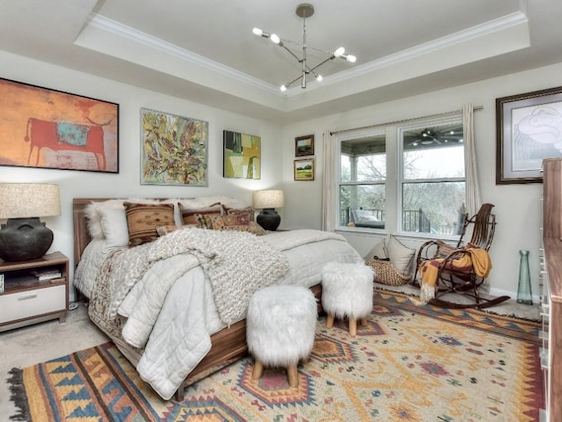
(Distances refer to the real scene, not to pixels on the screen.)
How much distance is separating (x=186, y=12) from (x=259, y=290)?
8.04 feet

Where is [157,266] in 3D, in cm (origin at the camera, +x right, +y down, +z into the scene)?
(-74, 33, 187)

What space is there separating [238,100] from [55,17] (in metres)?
2.08

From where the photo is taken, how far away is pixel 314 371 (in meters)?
1.92

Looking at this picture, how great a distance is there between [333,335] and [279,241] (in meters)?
0.86

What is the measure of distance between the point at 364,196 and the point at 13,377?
4108 millimetres

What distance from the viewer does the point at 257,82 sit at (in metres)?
4.18

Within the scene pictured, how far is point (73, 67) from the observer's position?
3.16 metres

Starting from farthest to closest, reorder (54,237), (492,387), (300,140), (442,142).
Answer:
(300,140), (442,142), (54,237), (492,387)

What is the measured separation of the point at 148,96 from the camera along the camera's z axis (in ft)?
12.3

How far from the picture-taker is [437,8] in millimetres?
2563

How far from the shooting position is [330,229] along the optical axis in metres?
4.68

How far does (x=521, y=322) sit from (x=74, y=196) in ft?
14.4

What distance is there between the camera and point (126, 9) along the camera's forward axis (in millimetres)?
2650

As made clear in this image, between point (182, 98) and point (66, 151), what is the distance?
151 centimetres

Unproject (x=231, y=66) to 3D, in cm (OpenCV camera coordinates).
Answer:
(-60, -178, 379)

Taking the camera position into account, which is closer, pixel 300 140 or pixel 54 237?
pixel 54 237

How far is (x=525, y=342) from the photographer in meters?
2.20

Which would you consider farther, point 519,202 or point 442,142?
point 442,142

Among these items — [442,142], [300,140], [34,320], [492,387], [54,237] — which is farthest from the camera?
[300,140]

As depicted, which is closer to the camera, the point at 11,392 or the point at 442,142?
the point at 11,392

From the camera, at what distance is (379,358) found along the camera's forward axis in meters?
2.04

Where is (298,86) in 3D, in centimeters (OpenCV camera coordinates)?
(26, -178, 436)
